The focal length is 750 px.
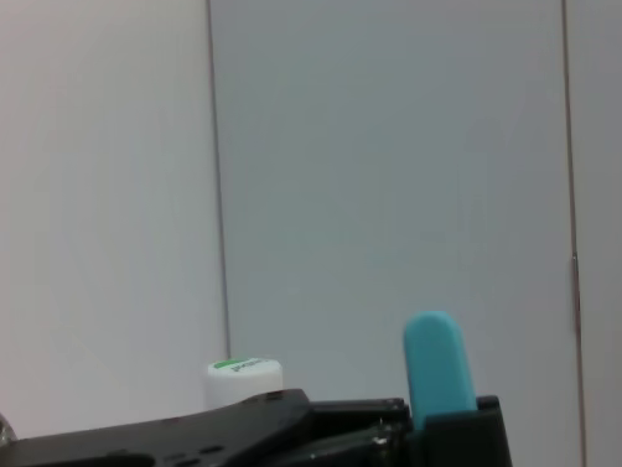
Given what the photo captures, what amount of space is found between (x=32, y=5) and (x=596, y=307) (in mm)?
554

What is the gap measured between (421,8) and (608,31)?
0.153 meters

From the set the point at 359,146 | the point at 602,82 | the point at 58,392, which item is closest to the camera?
the point at 602,82

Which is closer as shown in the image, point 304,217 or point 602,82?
point 602,82

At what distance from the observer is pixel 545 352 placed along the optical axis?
511 mm

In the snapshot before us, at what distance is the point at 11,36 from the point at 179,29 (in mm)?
168

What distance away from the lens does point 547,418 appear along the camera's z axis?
51.3cm

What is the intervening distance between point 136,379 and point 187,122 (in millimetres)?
270

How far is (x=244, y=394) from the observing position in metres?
0.285

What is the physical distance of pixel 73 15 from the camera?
71.7 centimetres

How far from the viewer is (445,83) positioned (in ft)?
1.835

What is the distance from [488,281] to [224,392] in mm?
302

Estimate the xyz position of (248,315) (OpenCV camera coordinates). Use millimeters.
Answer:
(-65, 84, 774)

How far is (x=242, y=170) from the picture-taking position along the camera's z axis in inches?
30.07

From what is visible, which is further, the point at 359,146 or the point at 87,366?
the point at 87,366

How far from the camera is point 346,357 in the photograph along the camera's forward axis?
26.06 inches

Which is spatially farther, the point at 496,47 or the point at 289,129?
the point at 289,129

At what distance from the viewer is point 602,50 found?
1.534 feet

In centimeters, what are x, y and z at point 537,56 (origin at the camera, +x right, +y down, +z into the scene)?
(15.0, -11.8, 50.1)

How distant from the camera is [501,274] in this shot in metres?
0.533

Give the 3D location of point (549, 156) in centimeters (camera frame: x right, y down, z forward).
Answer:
(15.7, -5.1, 49.9)

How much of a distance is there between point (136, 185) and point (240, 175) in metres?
0.105

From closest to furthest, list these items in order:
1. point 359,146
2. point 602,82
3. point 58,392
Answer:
1. point 602,82
2. point 359,146
3. point 58,392
